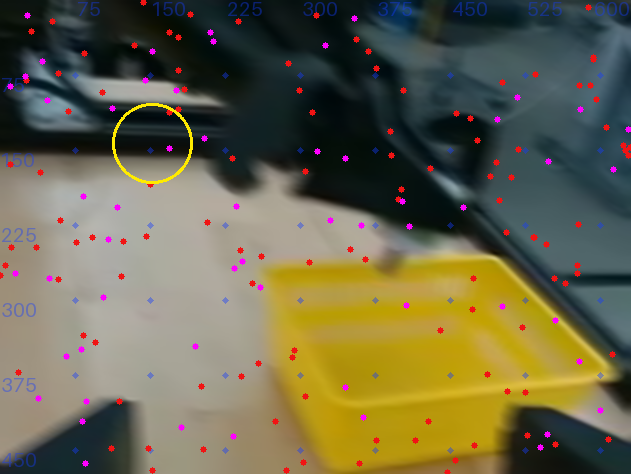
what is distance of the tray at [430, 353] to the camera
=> 45.7 cm
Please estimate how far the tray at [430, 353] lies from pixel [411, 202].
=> 14.9 cm
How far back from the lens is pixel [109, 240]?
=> 50.4 cm
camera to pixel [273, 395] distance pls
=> 39.7 cm
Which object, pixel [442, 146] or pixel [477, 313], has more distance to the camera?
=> pixel [442, 146]
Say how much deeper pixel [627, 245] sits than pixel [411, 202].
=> 233.5 cm
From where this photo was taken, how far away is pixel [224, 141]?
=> 28.3 cm
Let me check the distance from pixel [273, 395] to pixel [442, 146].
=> 38.3 cm
